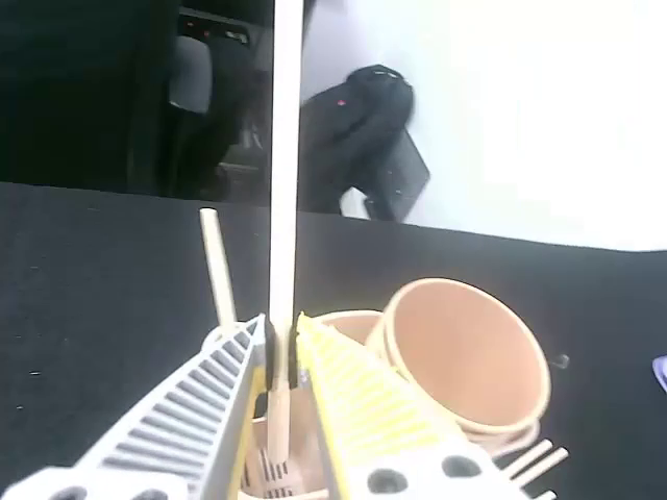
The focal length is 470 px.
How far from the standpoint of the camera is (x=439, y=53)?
90.4cm

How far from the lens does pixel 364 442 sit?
0.277ft

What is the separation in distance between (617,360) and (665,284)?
205 millimetres

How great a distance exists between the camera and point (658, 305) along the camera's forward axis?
1.983 ft

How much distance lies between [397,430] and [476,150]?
2.719 ft

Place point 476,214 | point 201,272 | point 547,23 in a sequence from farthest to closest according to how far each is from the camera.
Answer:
point 476,214
point 547,23
point 201,272

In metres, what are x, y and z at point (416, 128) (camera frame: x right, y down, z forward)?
(0.196, -0.238, 0.982)

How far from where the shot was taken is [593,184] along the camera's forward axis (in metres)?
0.669

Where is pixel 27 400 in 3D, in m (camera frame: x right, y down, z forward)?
(-0.194, 0.103, 0.313)

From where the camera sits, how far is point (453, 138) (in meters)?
0.891

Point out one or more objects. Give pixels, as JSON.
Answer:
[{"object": "basket", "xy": [349, 322]}, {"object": "single held chopstick", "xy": [283, 156]}]

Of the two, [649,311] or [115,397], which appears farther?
[649,311]

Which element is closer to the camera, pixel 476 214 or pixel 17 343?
pixel 17 343

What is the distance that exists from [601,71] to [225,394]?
2.395 ft

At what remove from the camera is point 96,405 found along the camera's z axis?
32.3 cm

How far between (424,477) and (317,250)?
42.4 cm

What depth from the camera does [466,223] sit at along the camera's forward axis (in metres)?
0.880

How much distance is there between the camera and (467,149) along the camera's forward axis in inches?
34.02
